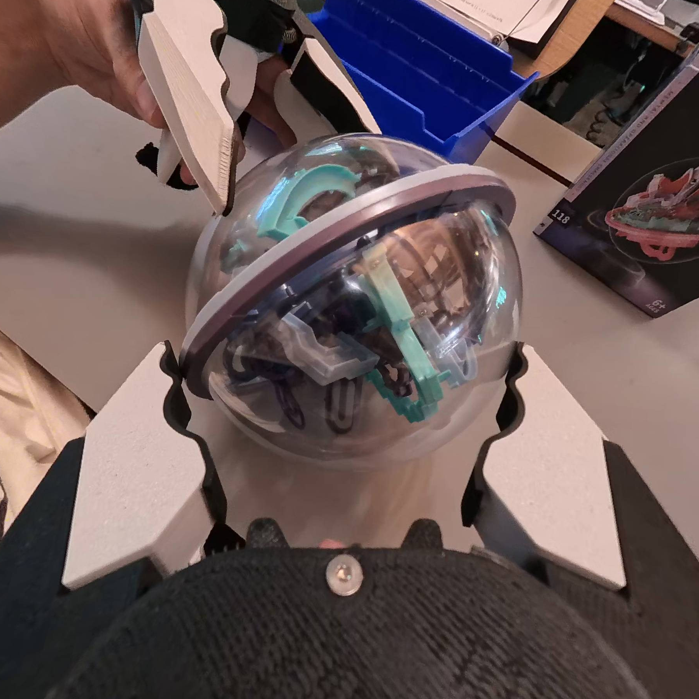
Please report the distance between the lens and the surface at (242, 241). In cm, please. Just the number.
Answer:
10.9
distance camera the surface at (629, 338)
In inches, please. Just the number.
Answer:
13.6
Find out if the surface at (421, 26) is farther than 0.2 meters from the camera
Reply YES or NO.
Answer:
YES
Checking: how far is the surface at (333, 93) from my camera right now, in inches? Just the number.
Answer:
6.9
